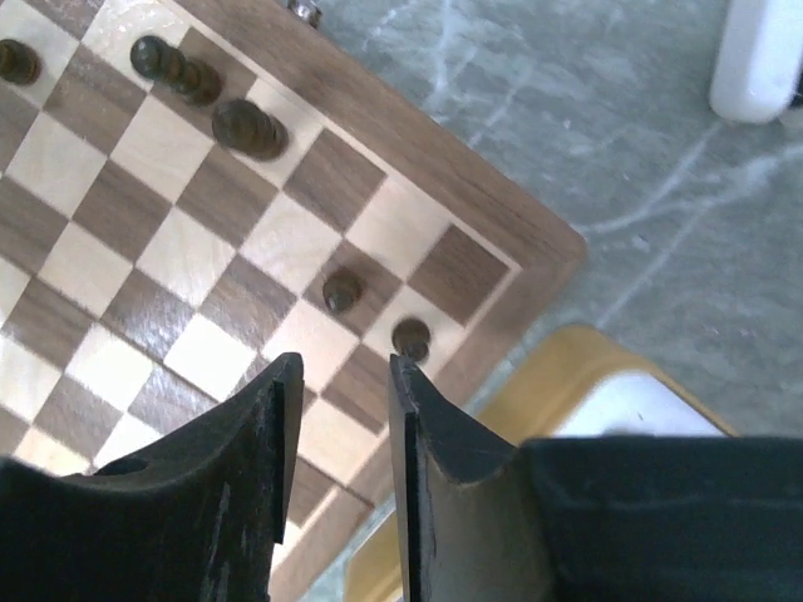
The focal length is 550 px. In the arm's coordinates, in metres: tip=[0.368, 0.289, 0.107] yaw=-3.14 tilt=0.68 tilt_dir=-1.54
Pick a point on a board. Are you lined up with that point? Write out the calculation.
Board: at (80, 264)
Spot straight below the gripper: (357, 309)
Gap right in the picture ≈ -0.112 m
Gap up in the picture ≈ 0.018 m
Picture right, in the arm's axes = (cos(yaw), sin(yaw)) = (cos(-3.14), sin(-3.14)) = (-1.000, -0.002)
Picture up, in the arm's axes = (-sin(yaw), cos(yaw)) = (0.002, -1.000)
Move = gap right * picture right + gap up * picture up = -0.112 * (-1.000, -0.002) + 0.018 * (0.002, -1.000) = (0.112, -0.018) m
Goal = tip + move = (0.368, 0.289) + (0.112, -0.018) = (0.480, 0.271) m
Length of the move = sqrt(0.112^2 + (-0.018)^2) = 0.113 m
Lined up (within 0.02 m)? 0.113 >= 0.02, so no
